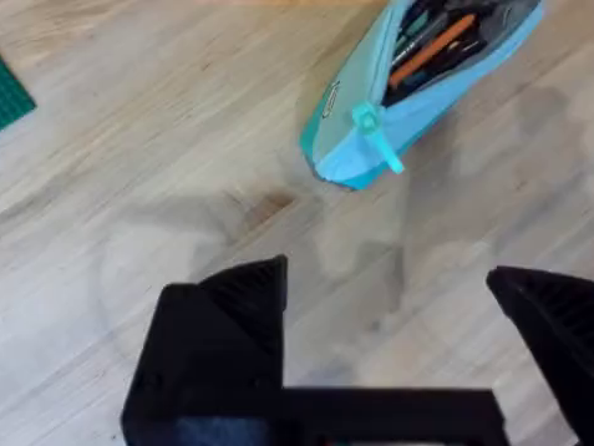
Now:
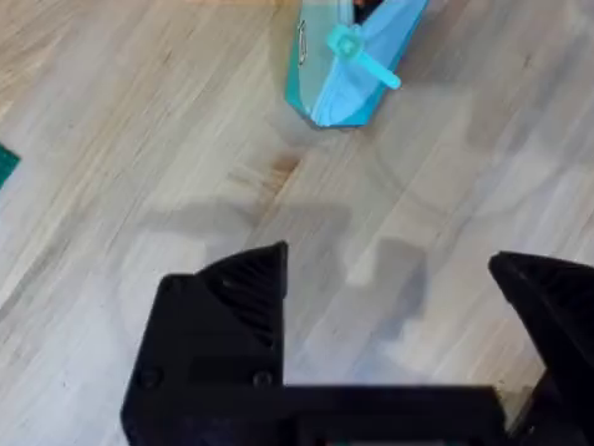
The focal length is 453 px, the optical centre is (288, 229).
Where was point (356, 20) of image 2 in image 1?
[384, 103]
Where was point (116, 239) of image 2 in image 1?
[98, 212]
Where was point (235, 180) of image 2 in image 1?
[228, 197]
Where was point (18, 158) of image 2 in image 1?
[34, 105]
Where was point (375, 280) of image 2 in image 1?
[321, 332]
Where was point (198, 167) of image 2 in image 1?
[198, 173]
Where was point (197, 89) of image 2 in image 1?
[223, 103]
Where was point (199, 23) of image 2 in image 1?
[247, 45]
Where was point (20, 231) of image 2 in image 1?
[11, 172]
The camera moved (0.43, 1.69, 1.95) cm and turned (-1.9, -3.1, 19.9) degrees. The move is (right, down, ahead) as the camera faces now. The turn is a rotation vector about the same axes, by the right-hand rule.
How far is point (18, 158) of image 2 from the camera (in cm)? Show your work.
Match in image 1: (34, 105)
Lens distortion: small
With the camera's turn undone = (34, 105) rotated by (1.9, 3.1, -19.9) degrees = (35, 181)
Shift in y = 181 - 158 = 23 px
Pixels from centre = 181 - 229 = -48 px
Depth = (focal length * move down - pixels from centre * move ahead) / shift = (453 * 1.69 - (-48) * 1.95) / 23 = (765.57 - (-93.6)) / 23 = 859.17 / 23 = 37.4 cm
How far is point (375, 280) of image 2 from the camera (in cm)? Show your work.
Match in image 1: (321, 332)
Lens distortion: small
With the camera's turn undone = (321, 332) rotated by (1.9, 3.1, -19.9) degrees = (376, 296)
Shift in y = 296 - 280 = 16 px
Pixels from centre = 296 - 229 = 67 px
Depth = (focal length * move down - pixels from centre * move ahead) / shift = (453 * 1.69 - 67 * 1.95) / 16 = (765.57 - 130.65) / 16 = 634.92 / 16 = 39.7 cm
